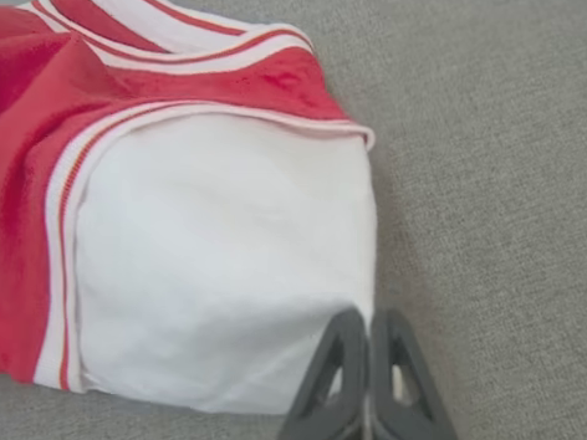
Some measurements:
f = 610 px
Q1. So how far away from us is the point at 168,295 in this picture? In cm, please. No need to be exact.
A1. 15 cm.

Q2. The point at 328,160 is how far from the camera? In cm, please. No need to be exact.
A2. 16 cm.

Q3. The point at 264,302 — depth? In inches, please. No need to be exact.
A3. 5 in.

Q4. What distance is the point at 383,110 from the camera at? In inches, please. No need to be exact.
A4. 9 in.

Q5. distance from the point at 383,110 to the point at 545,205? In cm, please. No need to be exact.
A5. 7 cm.

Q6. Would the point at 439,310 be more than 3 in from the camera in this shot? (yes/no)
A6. Yes.

